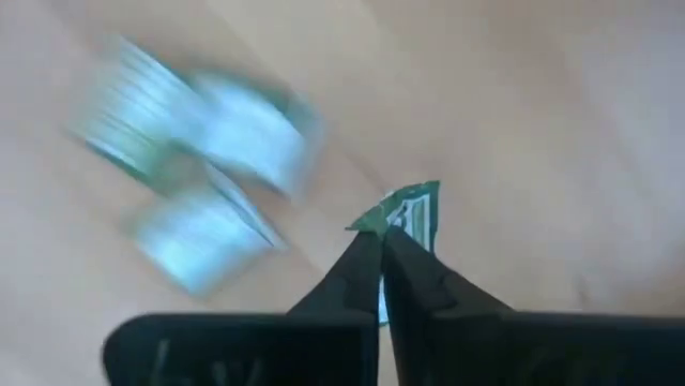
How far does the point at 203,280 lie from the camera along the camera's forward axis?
0.537ft

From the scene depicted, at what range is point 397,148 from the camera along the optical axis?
0.15 m

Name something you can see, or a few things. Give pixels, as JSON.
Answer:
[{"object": "green-and-white sachet", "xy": [412, 209]}]

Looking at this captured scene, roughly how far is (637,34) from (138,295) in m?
0.25

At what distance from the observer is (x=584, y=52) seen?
0.15 meters

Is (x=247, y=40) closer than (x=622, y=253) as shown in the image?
Yes

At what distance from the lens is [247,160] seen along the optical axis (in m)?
0.15

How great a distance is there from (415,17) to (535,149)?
3.11 inches

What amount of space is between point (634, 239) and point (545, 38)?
0.345 ft

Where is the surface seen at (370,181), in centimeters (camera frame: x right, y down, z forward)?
(1.3, -0.5, 15.7)

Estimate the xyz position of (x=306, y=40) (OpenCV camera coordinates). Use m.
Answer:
(-0.015, -0.064, 0.145)

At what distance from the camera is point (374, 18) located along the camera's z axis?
0.474 feet

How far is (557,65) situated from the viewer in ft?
0.49

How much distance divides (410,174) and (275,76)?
0.238 feet

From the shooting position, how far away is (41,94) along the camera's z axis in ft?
0.48

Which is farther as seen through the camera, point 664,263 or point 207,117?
point 664,263

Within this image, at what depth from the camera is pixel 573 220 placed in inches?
6.41
